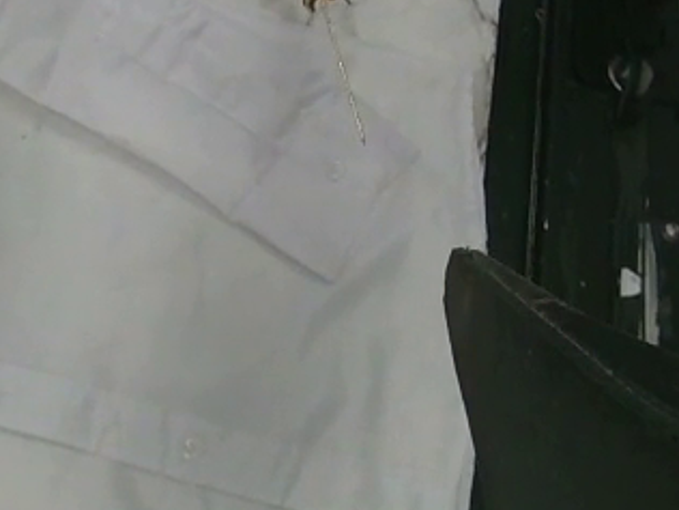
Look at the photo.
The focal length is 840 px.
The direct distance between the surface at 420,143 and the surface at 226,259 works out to 12.9 centimeters.
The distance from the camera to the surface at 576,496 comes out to 10.0 centimeters.
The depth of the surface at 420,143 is 47.0 centimeters.
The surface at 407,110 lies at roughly 47.2 centimeters from the camera.
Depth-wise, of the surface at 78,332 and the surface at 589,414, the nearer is the surface at 589,414.
